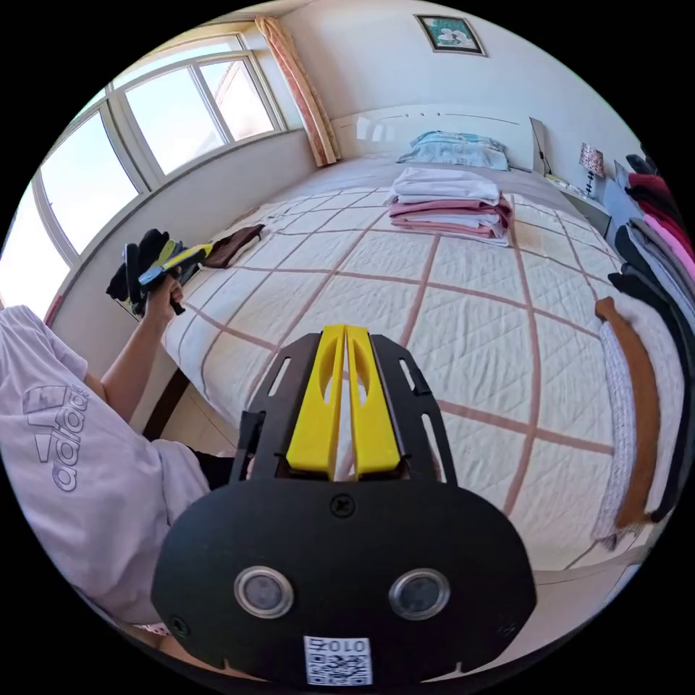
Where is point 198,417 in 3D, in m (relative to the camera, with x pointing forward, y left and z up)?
(1.076, 0.973, -0.404)

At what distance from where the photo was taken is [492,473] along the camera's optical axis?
0.160m

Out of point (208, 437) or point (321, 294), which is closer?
point (321, 294)

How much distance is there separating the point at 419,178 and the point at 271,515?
62.2 cm

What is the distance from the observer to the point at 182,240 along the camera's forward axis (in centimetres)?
91.4

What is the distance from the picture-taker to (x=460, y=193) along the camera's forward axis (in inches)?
11.95

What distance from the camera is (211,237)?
105.6cm

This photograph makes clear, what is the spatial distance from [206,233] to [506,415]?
5.452 feet

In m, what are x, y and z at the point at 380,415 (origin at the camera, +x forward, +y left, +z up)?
(0.073, -0.012, -0.023)

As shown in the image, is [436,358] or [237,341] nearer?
[436,358]

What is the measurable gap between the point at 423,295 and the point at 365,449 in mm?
301

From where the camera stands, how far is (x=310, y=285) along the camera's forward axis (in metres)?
0.394

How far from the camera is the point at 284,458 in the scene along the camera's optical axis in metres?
0.062

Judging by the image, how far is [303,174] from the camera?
1.405 m

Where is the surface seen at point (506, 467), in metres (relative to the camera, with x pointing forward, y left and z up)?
(0.156, -0.169, -0.119)

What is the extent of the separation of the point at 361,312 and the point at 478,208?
0.349 meters

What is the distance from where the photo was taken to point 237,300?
0.452 metres

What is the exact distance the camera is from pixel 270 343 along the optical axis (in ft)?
1.102

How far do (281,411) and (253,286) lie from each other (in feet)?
1.596

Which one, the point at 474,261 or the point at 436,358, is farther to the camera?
the point at 474,261

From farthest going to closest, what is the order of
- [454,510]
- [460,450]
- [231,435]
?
[231,435] > [460,450] > [454,510]

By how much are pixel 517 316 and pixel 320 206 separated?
2.710 feet

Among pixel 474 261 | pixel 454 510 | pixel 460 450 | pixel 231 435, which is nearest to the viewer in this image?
pixel 454 510
